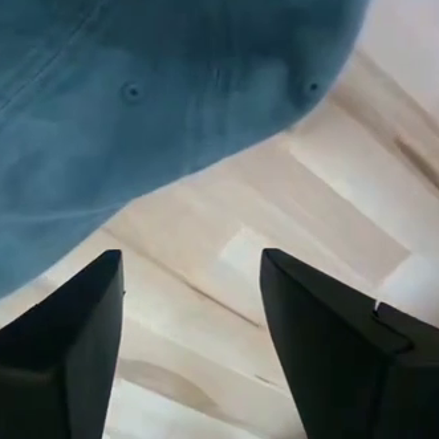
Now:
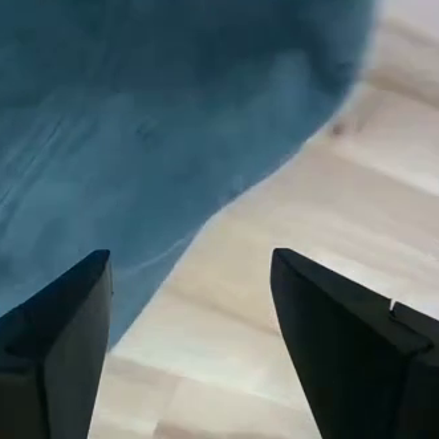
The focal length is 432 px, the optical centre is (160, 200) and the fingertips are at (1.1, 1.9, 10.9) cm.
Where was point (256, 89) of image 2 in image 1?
[239, 85]
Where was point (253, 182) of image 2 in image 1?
[216, 160]
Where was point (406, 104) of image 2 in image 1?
[345, 119]
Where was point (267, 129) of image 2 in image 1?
[239, 121]
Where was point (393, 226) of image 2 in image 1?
[307, 218]
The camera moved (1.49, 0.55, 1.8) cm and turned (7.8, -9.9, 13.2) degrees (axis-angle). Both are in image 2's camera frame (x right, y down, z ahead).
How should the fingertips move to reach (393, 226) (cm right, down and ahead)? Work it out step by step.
In image 1: (307, 218)
Lens distortion: small, but there's too little parallax to triangulate reliably
Depth by eye ≈ 21.1 cm
Right of the camera = (x - centre x) * depth / focal length = (393 - 160) * 21.1 / 432 = 11.4 cm
Down from the camera = (y - centre y) * depth / focal length = (226 - 200) * 21.1 / 432 = 1.3 cm
Offset = (right, down, depth) - fingertips = (11.4, 1.3, 21.1) - (1.1, 1.9, 10.9) = (10.3, -0.6, 10.2) cm
Between the fingers? no
